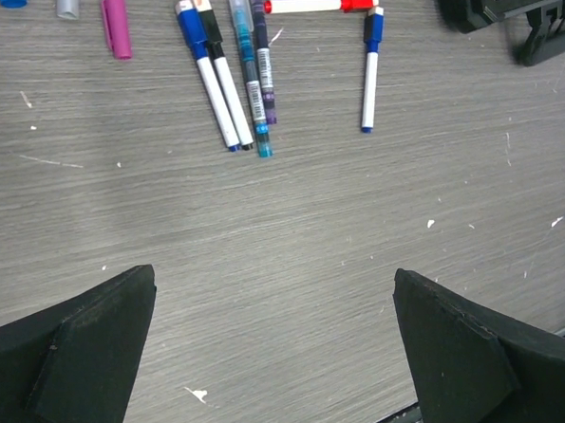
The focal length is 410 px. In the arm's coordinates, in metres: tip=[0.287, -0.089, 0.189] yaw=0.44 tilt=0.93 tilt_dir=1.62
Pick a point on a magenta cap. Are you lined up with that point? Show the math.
Magenta cap: at (115, 14)
Going straight down, the gripper lands at: (168, 241)
Offset right in the image ≈ -0.038 m
Offset up in the image ≈ 0.153 m
Image right, in the arm's axes = (cos(yaw), sin(yaw)) = (cos(0.44), sin(0.44)) = (0.905, 0.426)
Image up, in the arm's axes = (-sin(yaw), cos(yaw)) = (-0.426, 0.905)
Move = offset right * image right + offset up * image up = -0.038 * (0.905, 0.426) + 0.153 * (-0.426, 0.905) = (-0.100, 0.122) m
Goal = tip + move = (0.287, -0.089) + (-0.100, 0.122) = (0.187, 0.033) m
Length of the move = sqrt((-0.100)^2 + 0.122^2) = 0.158 m
Lined up (within 0.02 m)? 0.158 >= 0.02, so no
